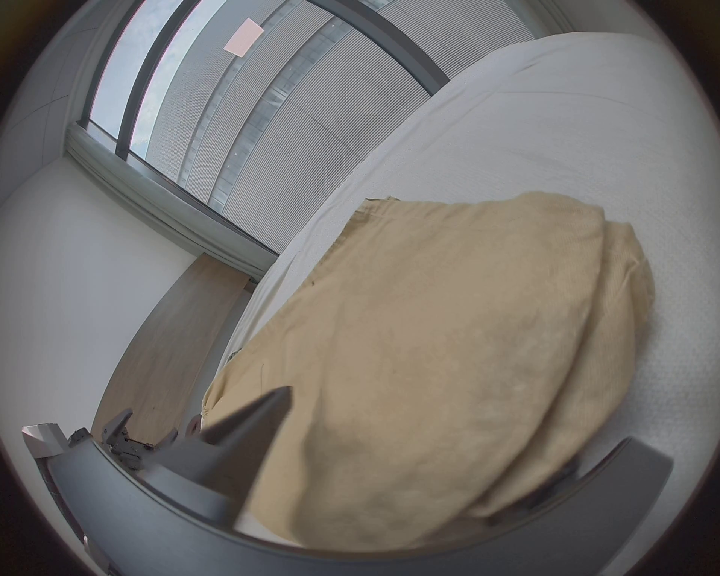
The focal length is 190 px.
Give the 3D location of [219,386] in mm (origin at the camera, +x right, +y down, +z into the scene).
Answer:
(-277, 195, 310)

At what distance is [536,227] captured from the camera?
6.7cm

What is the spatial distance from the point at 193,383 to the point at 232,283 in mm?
666

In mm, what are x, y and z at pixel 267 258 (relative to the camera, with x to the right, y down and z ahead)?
(-602, -191, 1192)

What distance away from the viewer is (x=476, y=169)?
124 mm

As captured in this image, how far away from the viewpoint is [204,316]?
2.991 feet

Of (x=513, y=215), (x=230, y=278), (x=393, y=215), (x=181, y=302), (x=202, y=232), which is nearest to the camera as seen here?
(x=513, y=215)

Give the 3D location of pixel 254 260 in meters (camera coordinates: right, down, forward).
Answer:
(-0.690, -0.182, 1.176)

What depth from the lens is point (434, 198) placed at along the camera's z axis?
0.153 m

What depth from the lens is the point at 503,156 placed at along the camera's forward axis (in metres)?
0.107

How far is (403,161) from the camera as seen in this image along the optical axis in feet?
0.923

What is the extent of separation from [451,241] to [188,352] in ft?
3.845

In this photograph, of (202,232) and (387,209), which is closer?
(387,209)

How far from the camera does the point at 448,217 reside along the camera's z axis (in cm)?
13.5

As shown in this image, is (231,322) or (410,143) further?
(231,322)

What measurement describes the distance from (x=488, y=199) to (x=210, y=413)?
508mm

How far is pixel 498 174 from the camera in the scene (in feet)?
0.339

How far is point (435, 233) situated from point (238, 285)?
4.428ft

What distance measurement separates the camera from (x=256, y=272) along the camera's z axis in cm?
124.4

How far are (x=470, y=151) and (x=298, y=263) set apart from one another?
39.0 centimetres

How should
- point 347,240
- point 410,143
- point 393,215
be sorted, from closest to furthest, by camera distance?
1. point 393,215
2. point 347,240
3. point 410,143

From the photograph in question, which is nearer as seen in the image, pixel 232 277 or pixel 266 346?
pixel 266 346

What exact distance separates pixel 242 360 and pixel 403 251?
0.342 m
